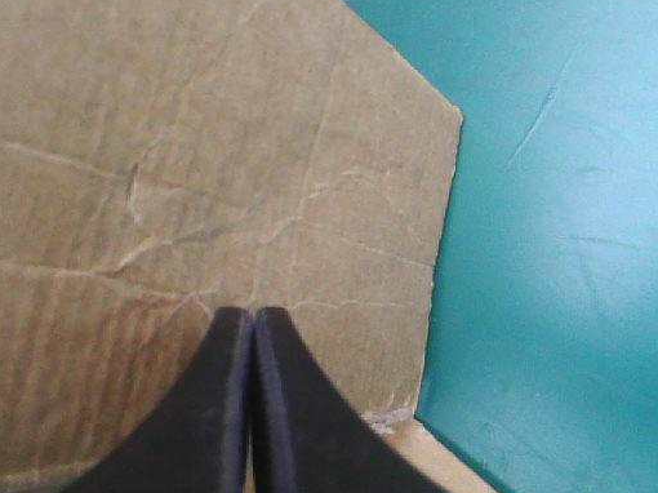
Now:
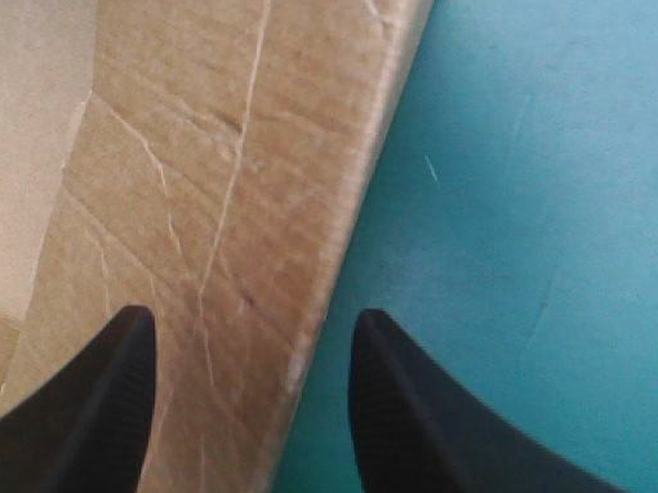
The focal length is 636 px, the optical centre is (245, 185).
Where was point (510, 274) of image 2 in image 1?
[517, 71]
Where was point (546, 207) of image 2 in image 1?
[565, 4]
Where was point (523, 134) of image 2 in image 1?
out of view
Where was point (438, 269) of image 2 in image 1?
[451, 67]
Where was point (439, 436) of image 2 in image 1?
on the gripper
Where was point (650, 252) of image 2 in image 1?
out of view
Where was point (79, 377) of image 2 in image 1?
on the gripper
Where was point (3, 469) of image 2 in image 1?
on the gripper
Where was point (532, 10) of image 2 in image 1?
out of view
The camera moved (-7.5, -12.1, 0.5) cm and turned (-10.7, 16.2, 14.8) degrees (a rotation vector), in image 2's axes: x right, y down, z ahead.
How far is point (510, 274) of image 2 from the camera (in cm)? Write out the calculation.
In image 1: (517, 71)
Lens distortion: small
Corrected for the turn = (517, 71) rotated by (10.7, -16.2, -14.8) degrees = (282, -88)
Disparity in y = -88 - 274 = -362 px
Pixels from centre = -88 - 185 = -273 px
Depth = (focal length × move down - pixels from centre × move ahead) / disparity = (636 × (-12.1) - (-273) × 0.5) / (-362) = (-7695.6 - (-136.5)) / (-362) = -7559.1 / (-362) = 20.9 cm
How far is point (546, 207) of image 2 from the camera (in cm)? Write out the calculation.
In image 1: (565, 4)
Lens distortion: small
Corrected for the turn = (565, 4) rotated by (10.7, -16.2, -14.8) degrees = (311, -165)
Disparity in y = -165 - 207 = -372 px
Pixels from centre = -165 - 185 = -350 px
Depth = (focal length × move down - pixels from centre × move ahead) / disparity = (636 × (-12.1) - (-350) × 0.5) / (-372) = (-7695.6 - (-175)) / (-372) = -7520.6 / (-372) = 20.2 cm
